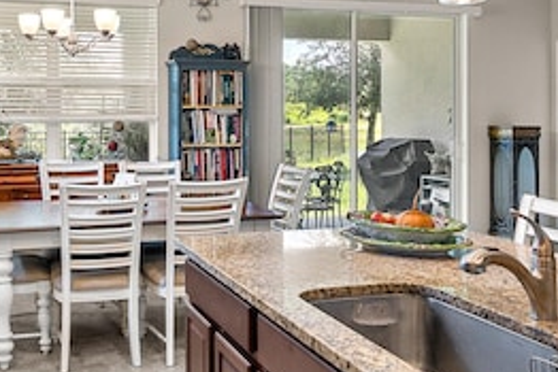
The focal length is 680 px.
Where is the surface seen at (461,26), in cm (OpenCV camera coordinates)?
(183, -166, 714)

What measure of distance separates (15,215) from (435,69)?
491cm

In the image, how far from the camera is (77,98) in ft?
18.4

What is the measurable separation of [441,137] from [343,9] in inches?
68.4

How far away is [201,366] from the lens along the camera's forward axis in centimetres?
228

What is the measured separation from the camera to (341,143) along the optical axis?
6825 millimetres

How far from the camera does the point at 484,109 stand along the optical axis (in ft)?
23.8

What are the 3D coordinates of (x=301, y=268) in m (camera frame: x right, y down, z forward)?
(0.06, 0.24, 2.09)

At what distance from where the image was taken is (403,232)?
2.26m

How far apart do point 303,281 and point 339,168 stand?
494 cm

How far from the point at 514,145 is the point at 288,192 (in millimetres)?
3181

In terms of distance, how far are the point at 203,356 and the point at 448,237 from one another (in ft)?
2.84

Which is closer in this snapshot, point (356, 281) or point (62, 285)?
point (356, 281)

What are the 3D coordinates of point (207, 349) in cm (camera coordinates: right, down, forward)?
(-24, 51, 222)

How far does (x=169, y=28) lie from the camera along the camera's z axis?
5863mm

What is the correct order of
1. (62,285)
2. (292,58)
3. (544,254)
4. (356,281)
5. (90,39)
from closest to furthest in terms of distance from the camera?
(544,254) < (356,281) < (62,285) < (90,39) < (292,58)

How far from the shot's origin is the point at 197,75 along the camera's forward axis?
227 inches

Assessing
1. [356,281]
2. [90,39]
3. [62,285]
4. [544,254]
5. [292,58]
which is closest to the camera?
[544,254]

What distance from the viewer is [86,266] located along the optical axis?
11.3 feet

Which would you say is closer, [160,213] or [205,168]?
[160,213]

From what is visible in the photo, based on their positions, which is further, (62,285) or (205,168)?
(205,168)

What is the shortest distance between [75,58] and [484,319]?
4644mm

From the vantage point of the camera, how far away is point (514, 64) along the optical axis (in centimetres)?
732
